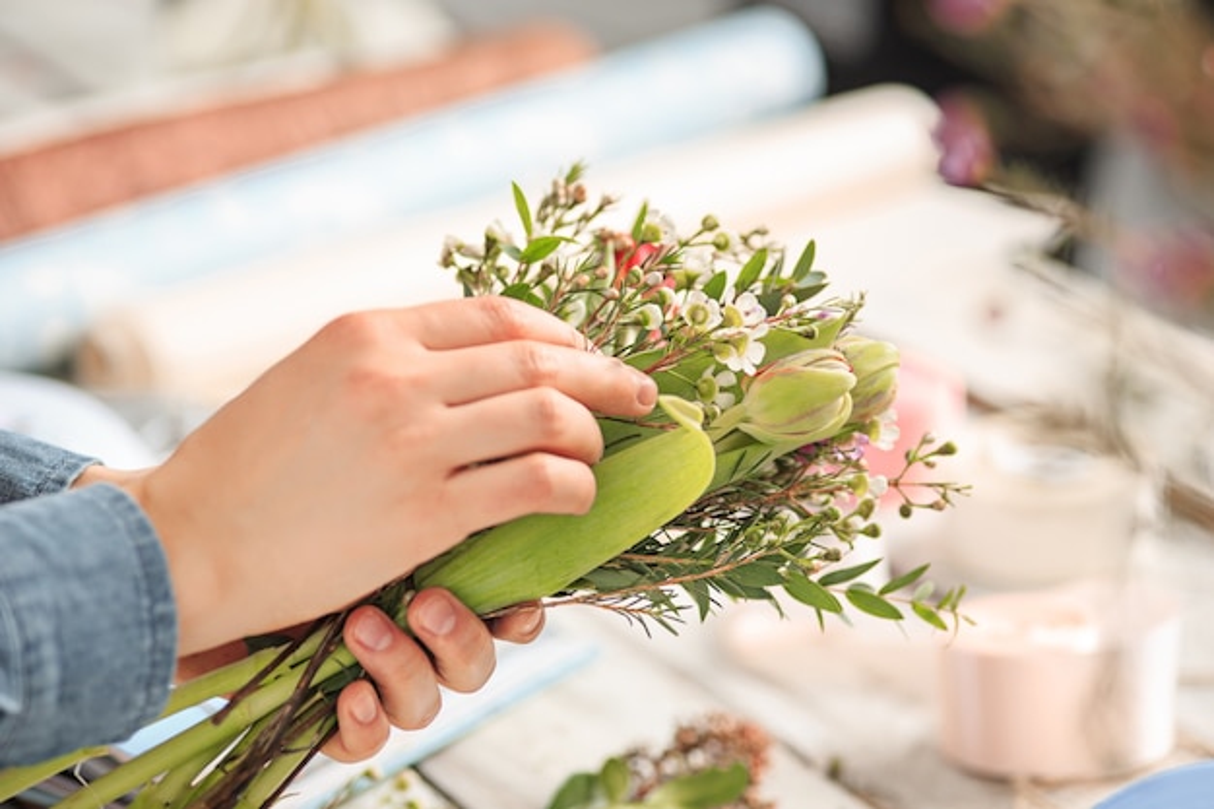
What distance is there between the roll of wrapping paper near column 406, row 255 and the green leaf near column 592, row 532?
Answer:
~74.5 centimetres
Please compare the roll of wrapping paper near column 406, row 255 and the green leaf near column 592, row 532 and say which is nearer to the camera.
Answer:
the green leaf
